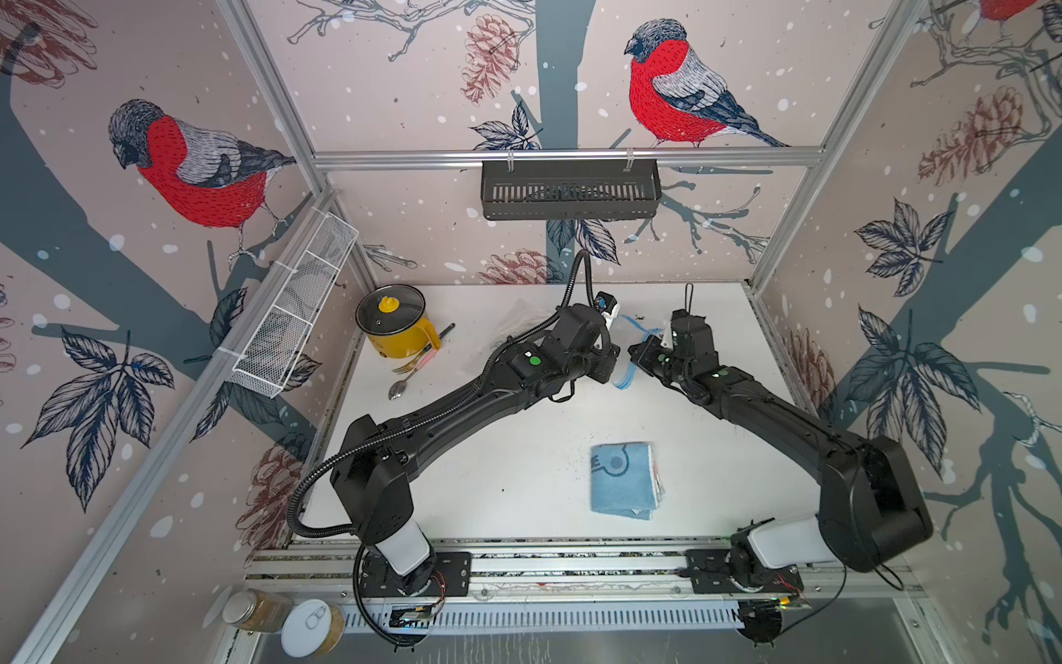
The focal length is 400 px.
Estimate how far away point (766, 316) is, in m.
1.22
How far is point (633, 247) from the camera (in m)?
1.18
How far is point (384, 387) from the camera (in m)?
1.02
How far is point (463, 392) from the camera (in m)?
0.50
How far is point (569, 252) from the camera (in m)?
1.20
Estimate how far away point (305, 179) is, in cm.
95.4
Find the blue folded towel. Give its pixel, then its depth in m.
(626, 481), 0.841 m
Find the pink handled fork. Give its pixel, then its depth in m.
(402, 380), 1.009 m
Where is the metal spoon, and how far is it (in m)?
(397, 389), 1.010 m
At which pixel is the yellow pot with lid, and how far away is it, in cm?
(395, 322), 98.3 cm
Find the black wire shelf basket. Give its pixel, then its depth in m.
(514, 190), 0.956 m
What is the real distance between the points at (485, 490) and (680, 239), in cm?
84.4
